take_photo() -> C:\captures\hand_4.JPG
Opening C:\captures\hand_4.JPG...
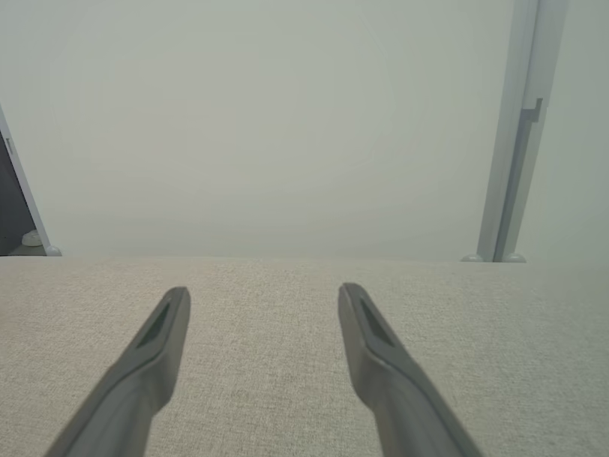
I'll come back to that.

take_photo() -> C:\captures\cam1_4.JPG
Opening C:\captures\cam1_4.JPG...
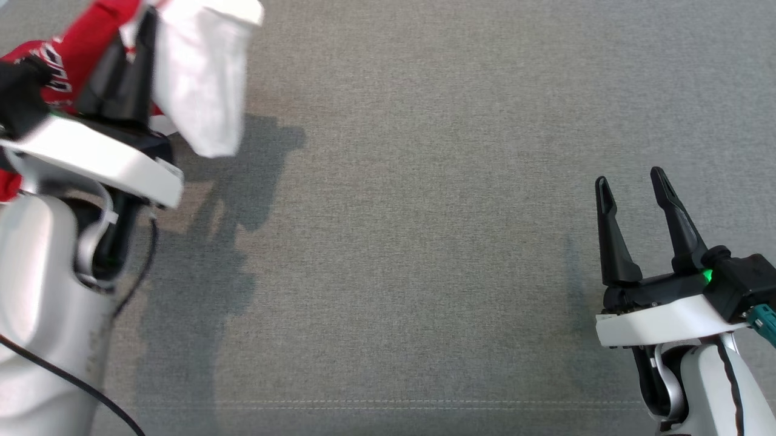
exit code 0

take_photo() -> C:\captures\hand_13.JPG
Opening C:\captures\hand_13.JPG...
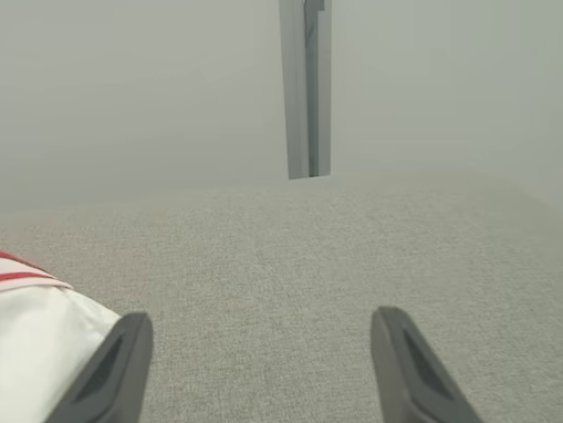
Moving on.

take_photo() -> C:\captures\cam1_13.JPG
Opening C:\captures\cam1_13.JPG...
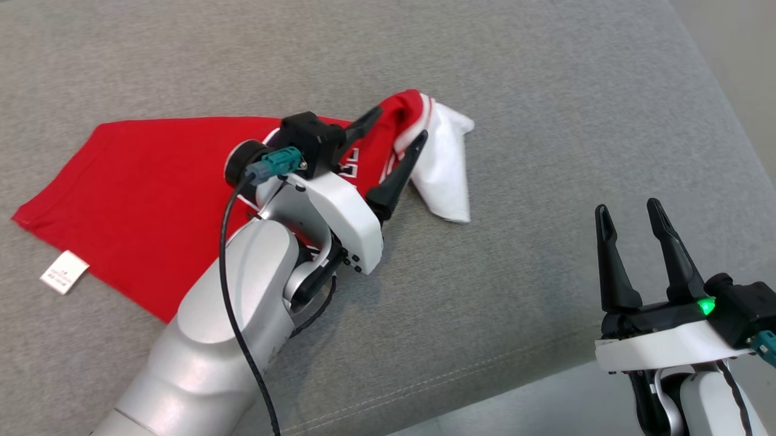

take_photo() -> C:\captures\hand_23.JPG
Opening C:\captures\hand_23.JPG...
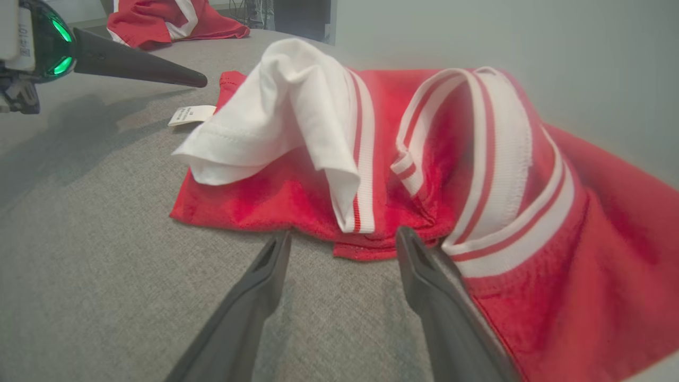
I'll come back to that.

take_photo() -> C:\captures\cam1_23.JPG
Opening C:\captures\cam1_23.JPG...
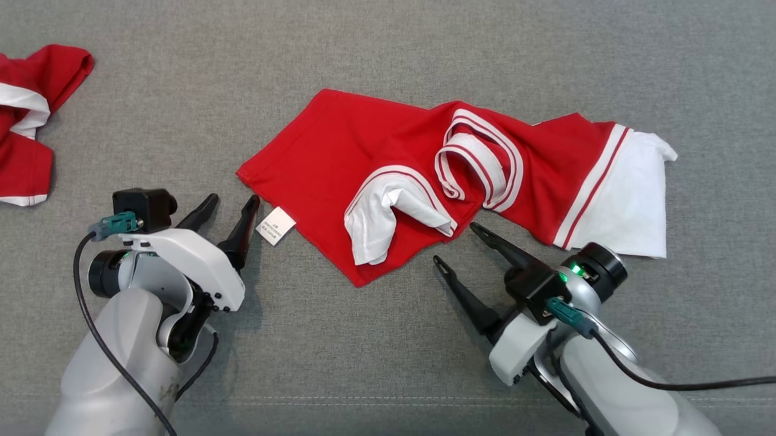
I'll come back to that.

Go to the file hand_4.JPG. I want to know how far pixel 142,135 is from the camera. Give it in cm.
73.4

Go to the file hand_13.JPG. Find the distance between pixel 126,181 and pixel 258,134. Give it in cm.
20.4

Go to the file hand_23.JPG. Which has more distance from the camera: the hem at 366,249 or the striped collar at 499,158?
hem

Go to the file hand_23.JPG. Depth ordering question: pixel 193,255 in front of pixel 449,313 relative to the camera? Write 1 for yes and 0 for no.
0

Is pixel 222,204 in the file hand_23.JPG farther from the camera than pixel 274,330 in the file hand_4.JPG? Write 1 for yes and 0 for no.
0

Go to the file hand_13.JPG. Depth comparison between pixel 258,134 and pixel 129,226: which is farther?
pixel 258,134

